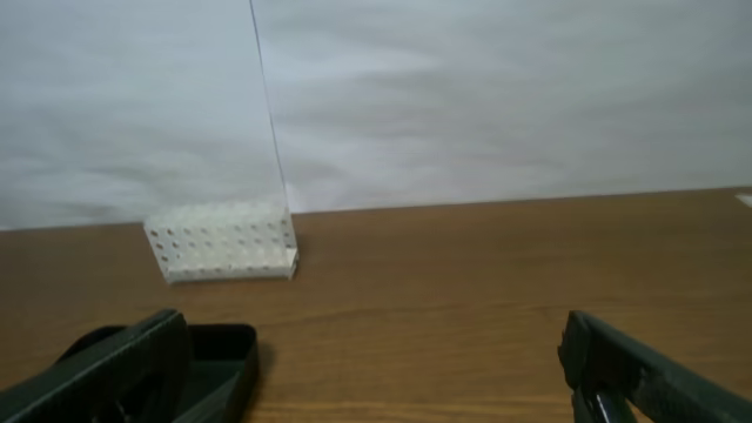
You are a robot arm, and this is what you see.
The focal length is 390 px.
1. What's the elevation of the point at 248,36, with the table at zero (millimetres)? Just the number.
289
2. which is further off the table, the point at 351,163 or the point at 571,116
point at 571,116
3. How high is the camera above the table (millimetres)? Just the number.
297
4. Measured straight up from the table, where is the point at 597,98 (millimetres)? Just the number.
162
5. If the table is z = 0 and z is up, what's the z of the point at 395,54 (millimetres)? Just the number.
247
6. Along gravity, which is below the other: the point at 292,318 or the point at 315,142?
point at 292,318
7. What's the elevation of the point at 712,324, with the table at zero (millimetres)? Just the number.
0
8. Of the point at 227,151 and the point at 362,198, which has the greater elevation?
point at 227,151
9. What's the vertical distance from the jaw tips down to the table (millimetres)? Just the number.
226
